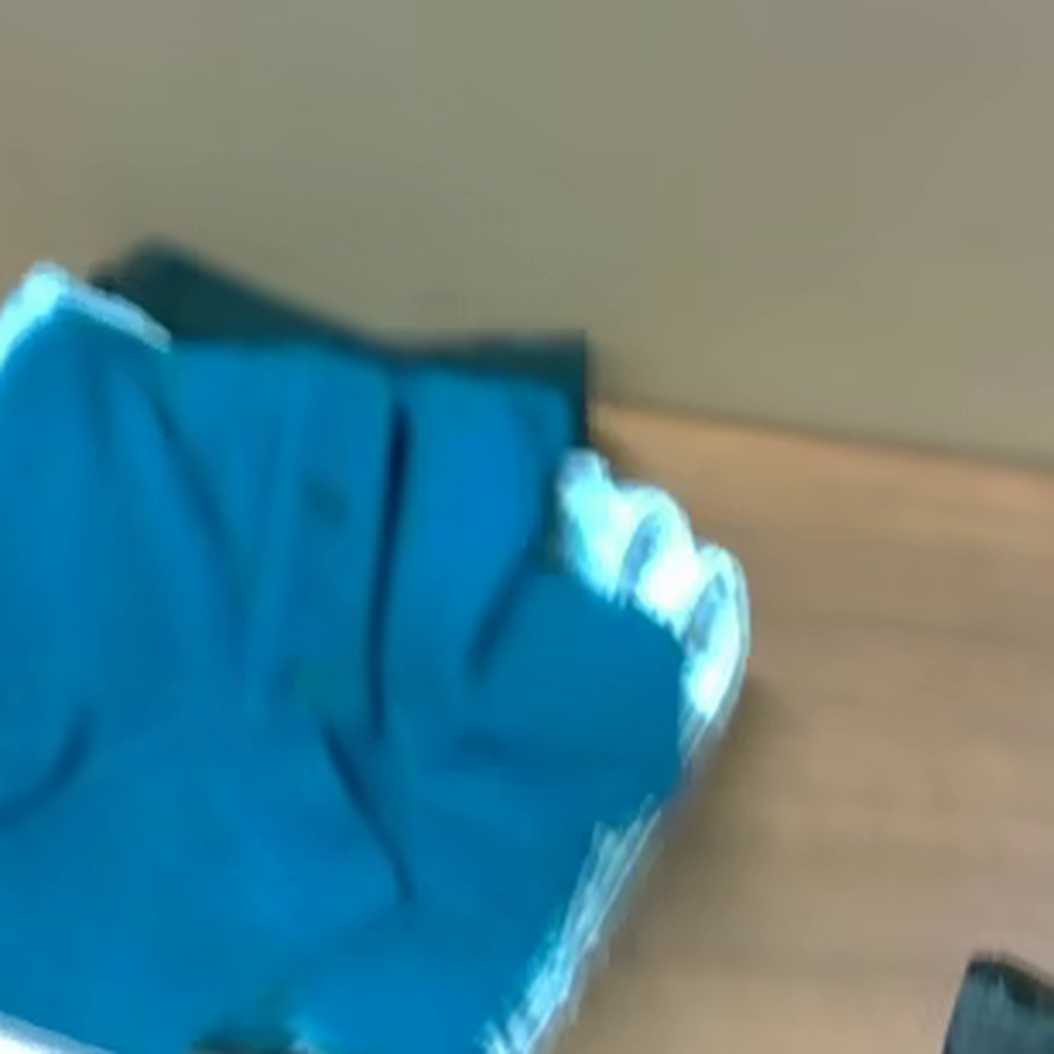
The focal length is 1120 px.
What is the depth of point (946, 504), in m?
0.48
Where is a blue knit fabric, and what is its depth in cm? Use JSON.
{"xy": [200, 764], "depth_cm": 28.5}
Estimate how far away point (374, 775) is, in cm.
29.5
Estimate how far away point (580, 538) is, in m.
0.34
